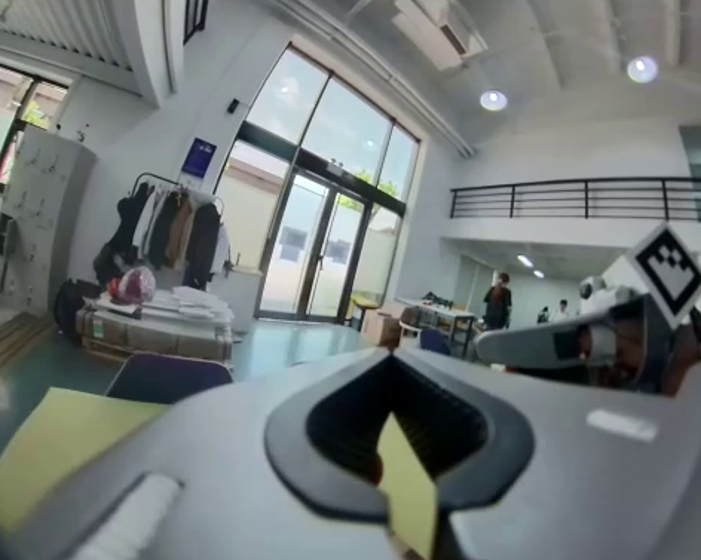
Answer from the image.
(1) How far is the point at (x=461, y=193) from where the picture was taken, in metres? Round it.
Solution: Depth: 4.9 meters.
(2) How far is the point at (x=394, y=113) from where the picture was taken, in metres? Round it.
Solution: Depth: 3.8 meters.
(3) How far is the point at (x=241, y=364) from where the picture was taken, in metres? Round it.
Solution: Depth: 2.1 meters.
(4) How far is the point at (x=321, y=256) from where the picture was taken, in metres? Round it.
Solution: Depth: 3.8 meters.
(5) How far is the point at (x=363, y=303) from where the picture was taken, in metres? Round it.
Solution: Depth: 4.2 meters.
